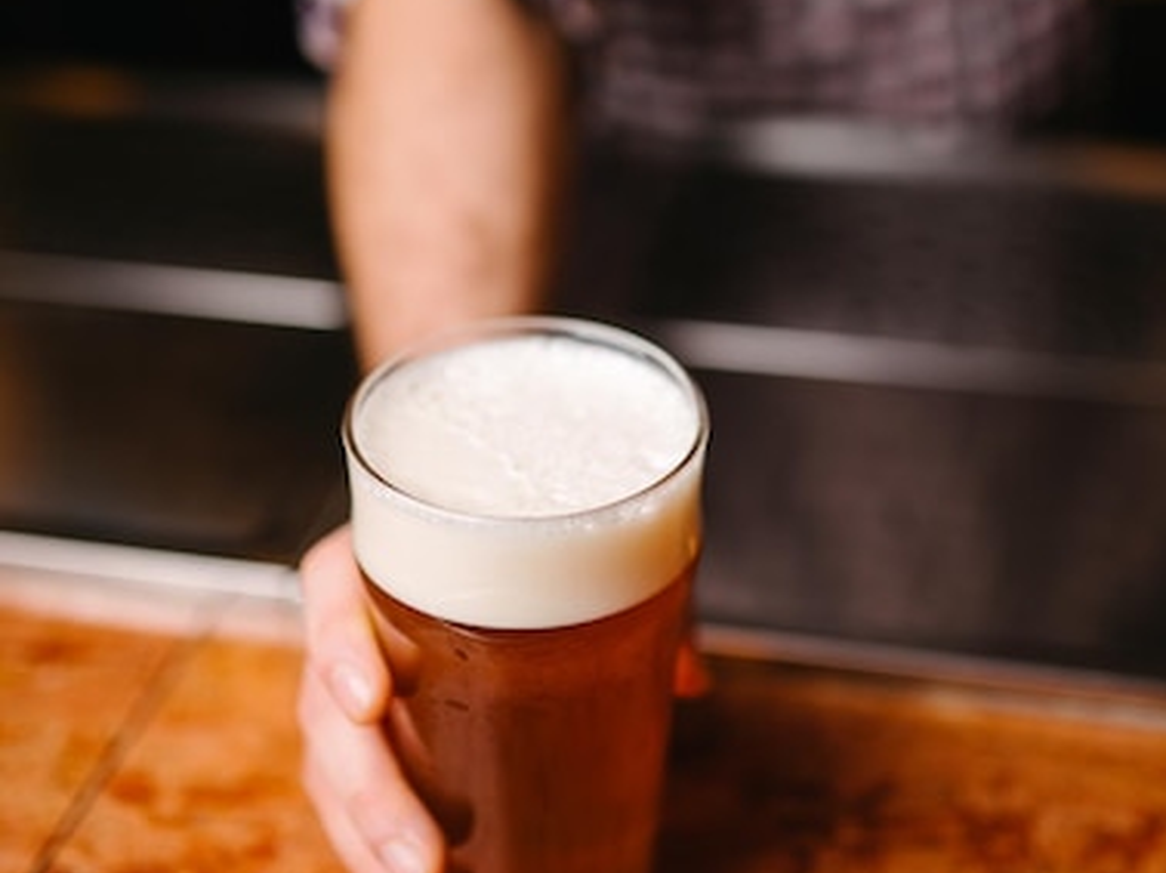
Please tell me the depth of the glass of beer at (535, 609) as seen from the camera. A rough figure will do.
around 23 inches
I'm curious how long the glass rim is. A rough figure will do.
around 4 inches
